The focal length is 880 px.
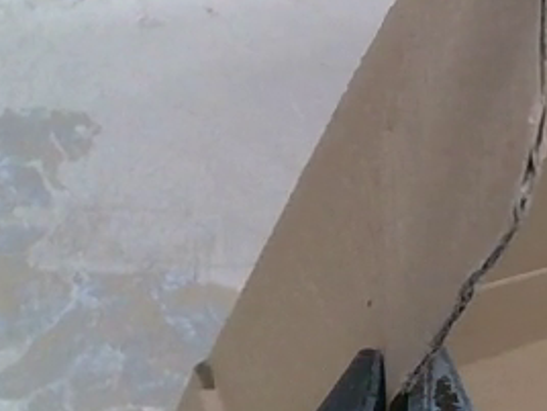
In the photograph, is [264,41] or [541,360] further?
[264,41]

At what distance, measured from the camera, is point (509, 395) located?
326 millimetres

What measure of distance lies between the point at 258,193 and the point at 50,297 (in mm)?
86

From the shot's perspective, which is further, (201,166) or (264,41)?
(264,41)

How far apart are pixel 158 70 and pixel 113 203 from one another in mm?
65

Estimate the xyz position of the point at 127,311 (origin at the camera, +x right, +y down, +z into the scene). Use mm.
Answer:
(-46, 35, 305)

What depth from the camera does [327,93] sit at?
0.384 m

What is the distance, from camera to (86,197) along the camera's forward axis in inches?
12.78

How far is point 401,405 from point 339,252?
0.049m

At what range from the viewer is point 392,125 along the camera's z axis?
13.8 centimetres

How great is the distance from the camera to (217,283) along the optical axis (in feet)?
1.051

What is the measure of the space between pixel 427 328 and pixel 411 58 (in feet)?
0.132

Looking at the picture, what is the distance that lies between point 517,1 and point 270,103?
0.264 metres

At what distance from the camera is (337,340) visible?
0.168 m

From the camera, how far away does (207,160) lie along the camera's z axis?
0.347 meters

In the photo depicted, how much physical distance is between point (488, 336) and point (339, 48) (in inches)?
6.23

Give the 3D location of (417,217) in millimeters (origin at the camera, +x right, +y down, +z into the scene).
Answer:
(22, 2, 131)

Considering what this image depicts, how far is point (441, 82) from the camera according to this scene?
125 mm

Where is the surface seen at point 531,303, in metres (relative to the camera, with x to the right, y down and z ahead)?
(0.089, 0.034, 0.293)

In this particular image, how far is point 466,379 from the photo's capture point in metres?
0.324
